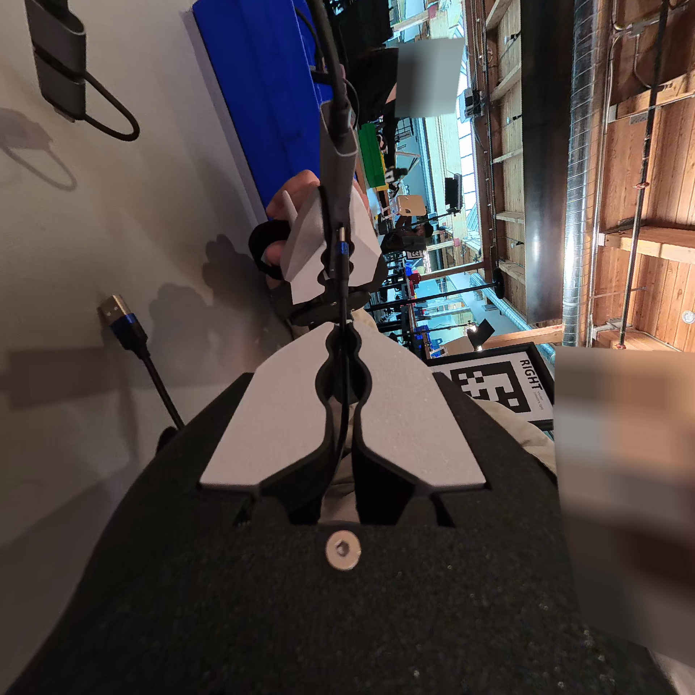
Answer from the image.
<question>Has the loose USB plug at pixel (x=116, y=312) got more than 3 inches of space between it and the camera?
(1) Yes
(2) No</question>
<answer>(1)</answer>
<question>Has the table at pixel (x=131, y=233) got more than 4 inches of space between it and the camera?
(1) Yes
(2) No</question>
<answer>(1)</answer>
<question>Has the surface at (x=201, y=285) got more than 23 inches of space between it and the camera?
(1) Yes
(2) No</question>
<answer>(2)</answer>
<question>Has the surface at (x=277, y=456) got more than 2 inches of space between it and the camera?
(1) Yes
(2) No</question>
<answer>(1)</answer>
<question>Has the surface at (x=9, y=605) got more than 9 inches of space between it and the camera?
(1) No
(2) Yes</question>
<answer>(1)</answer>
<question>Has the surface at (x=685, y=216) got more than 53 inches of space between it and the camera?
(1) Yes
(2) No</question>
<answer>(1)</answer>
